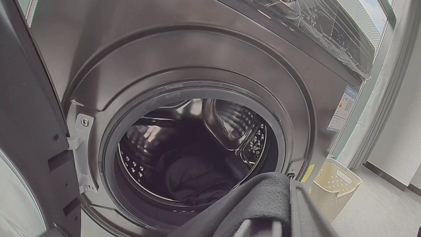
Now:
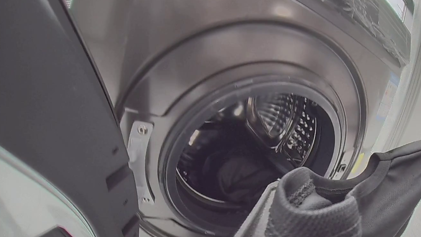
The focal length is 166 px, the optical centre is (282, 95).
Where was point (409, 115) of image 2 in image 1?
[381, 127]
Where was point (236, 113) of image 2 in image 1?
[193, 112]
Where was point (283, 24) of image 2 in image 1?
[218, 30]
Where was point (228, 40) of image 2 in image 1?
[161, 44]
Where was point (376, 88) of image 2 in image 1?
[328, 100]
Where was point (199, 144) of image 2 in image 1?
[157, 140]
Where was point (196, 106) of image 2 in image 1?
[130, 104]
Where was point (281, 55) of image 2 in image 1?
[216, 61]
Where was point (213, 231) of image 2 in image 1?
[153, 226]
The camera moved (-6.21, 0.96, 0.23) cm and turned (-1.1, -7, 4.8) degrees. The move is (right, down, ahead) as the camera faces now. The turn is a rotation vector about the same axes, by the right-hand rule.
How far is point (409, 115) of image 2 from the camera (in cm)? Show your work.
In image 1: (381, 127)
Lens distortion: too large to triangulate
Depth ≈ 187.7 cm
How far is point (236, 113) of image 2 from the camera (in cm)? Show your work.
In image 1: (193, 112)
Lens distortion: too large to triangulate
Depth ≈ 50.1 cm
